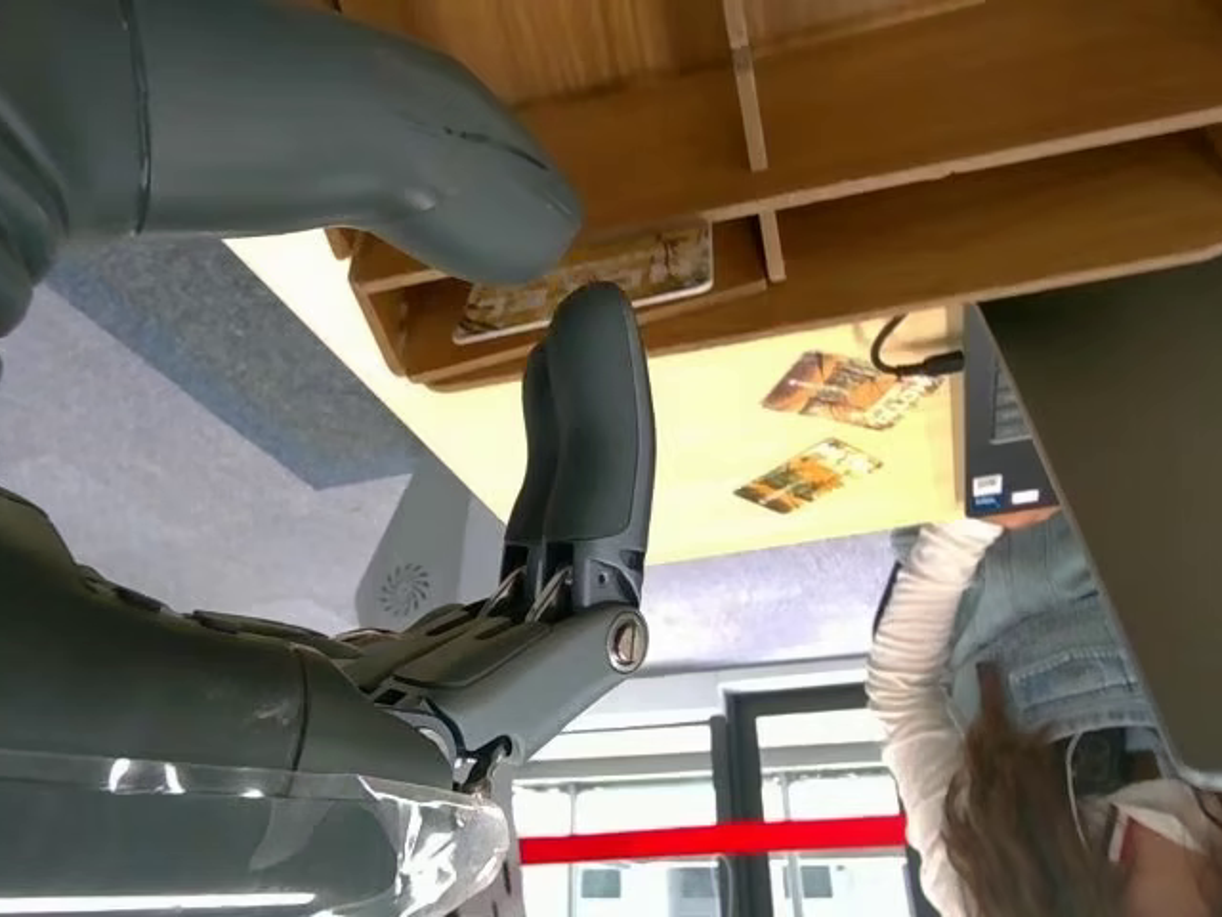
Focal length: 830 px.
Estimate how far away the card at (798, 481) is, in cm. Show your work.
Physical size ≈ 7.8 cm
Endpoints: (755, 503), (859, 451)
Apparent size = sqrt((859 - 755)^2 + (503 - 451)^2) = 116 px
Depth = focal length * physical size / apparent size = 830 * 7.8 / 116 = 55.8 cm
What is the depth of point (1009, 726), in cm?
72.4
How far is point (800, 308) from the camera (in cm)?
18.9
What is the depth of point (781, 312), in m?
0.190
